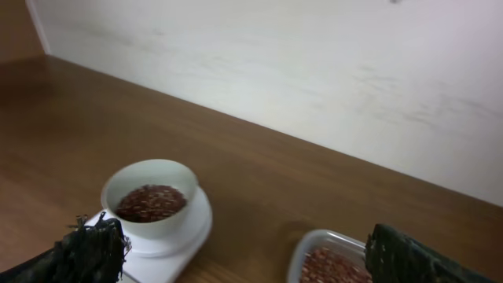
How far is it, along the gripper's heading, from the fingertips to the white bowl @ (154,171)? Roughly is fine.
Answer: approx. 27cm
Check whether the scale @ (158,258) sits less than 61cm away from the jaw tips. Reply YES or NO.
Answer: YES
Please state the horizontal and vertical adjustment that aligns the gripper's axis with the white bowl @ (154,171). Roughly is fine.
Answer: left by 15cm and down by 14cm
